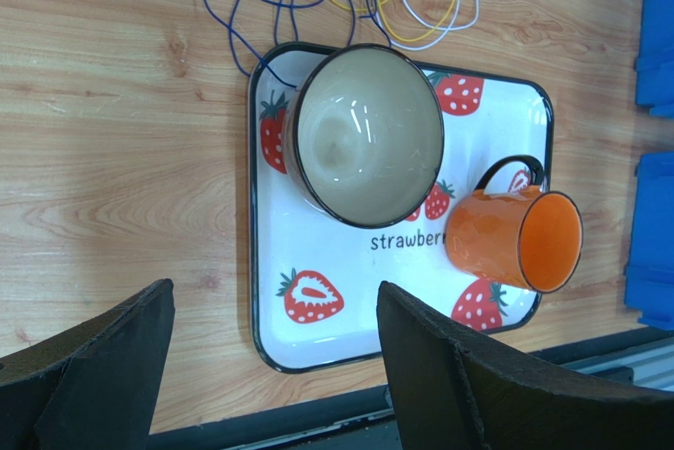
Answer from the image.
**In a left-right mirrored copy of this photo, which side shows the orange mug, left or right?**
left

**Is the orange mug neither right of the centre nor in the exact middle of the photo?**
no

